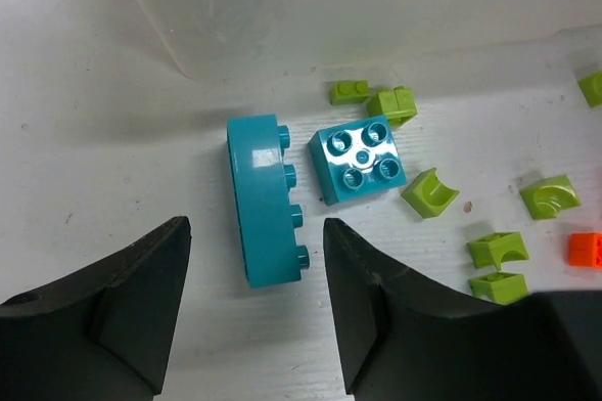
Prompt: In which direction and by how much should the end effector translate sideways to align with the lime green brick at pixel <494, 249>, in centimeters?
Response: 9.9 centimeters right

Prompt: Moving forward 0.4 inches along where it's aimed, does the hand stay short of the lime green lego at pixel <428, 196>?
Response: Yes

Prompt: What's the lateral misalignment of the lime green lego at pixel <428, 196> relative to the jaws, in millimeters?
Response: 72 millimeters right

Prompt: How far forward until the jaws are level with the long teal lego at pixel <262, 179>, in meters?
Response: ~0.013 meters

